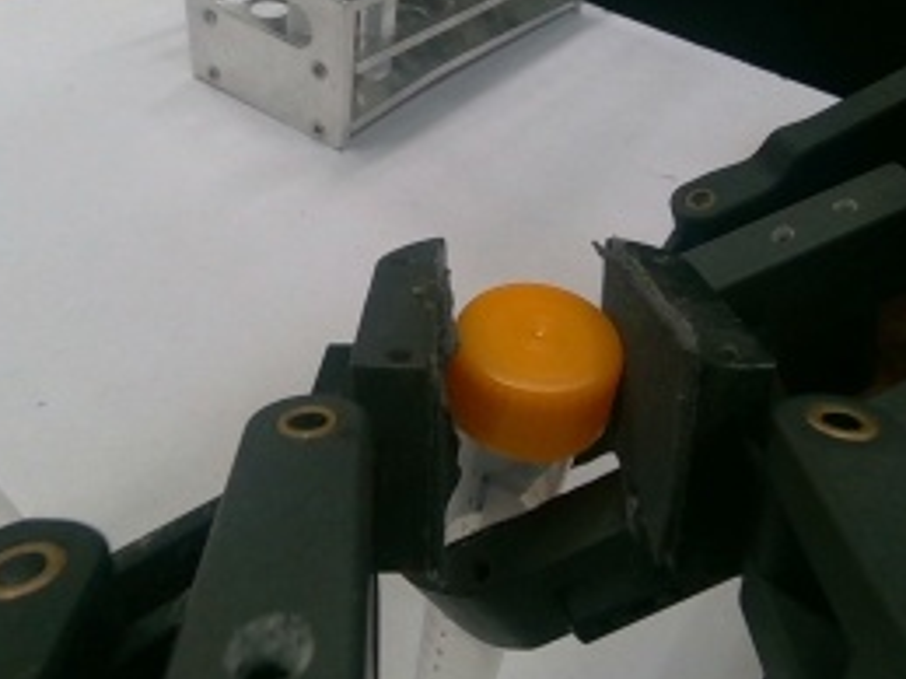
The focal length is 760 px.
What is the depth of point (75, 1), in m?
0.44
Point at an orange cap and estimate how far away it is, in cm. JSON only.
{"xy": [536, 358], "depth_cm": 9.6}
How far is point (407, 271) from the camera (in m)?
0.10
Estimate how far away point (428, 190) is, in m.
0.34
